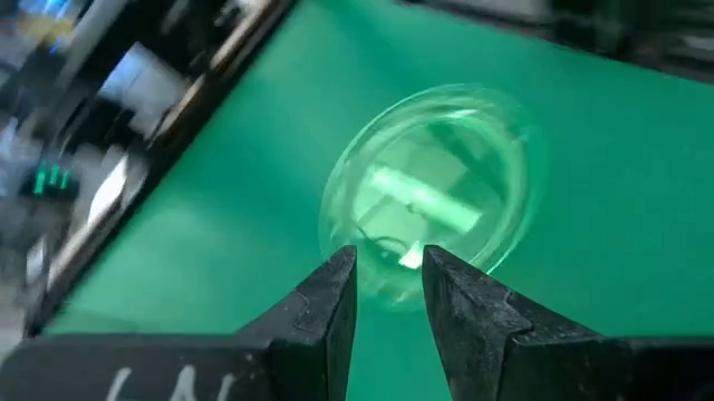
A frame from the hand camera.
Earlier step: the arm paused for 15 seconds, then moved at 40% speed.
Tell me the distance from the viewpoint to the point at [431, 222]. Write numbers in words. two hundred forty-four millimetres
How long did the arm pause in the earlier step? 15 seconds
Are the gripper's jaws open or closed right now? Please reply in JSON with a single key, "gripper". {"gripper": "open"}
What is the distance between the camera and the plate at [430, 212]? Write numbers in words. two hundred forty-eight millimetres
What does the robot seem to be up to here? Possibly reaching for a round, clear dish
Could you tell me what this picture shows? A black two-fingered gripper hovers over a green surface with a round, see-through dish on it, while blurry clutter sits beyond the edge.
